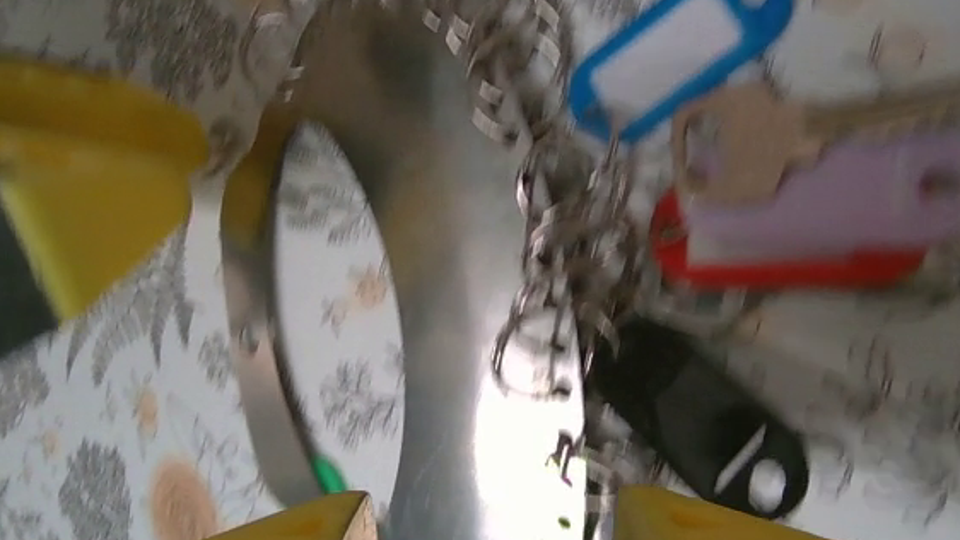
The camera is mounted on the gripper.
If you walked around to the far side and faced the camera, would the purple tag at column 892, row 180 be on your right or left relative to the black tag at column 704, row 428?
left

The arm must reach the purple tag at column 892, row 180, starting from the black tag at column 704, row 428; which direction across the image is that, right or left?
right

